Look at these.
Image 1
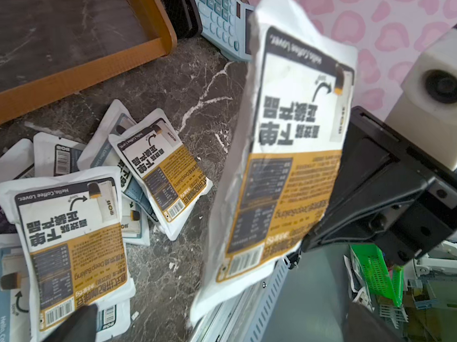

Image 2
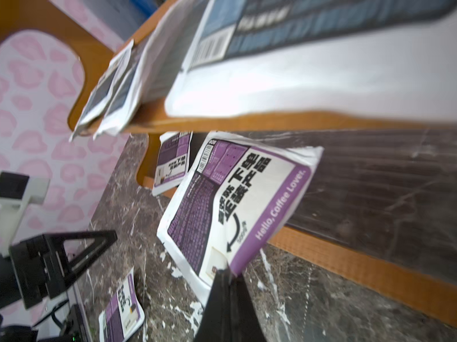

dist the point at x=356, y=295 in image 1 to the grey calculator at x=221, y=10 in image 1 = 78.6 cm
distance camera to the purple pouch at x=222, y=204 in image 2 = 11.2 cm
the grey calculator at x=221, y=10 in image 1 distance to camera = 45.6 cm
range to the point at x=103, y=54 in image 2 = 32.5 cm
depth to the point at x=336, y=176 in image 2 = 19.1 cm
